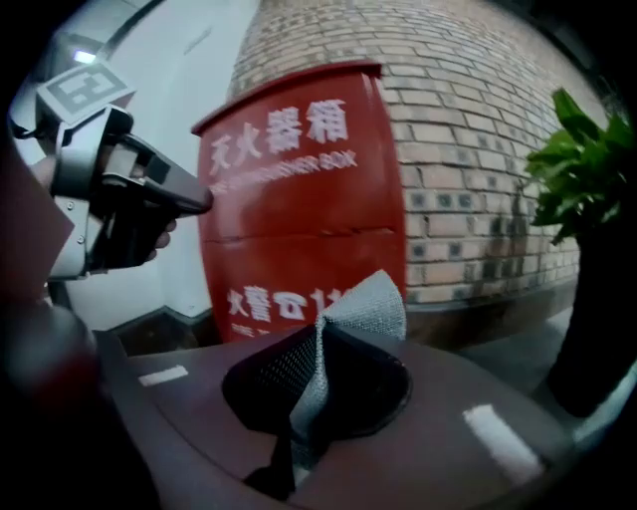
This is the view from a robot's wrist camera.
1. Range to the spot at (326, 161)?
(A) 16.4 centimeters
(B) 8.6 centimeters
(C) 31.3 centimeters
A
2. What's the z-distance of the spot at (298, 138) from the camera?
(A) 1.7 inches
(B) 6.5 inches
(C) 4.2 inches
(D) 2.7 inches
B
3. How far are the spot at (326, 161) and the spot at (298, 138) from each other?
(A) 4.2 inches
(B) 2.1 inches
B
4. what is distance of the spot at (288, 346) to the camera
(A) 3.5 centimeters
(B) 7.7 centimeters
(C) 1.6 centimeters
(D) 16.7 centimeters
B
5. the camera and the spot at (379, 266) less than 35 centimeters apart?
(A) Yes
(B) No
A
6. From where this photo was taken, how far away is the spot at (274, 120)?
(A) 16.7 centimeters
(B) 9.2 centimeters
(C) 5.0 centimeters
A
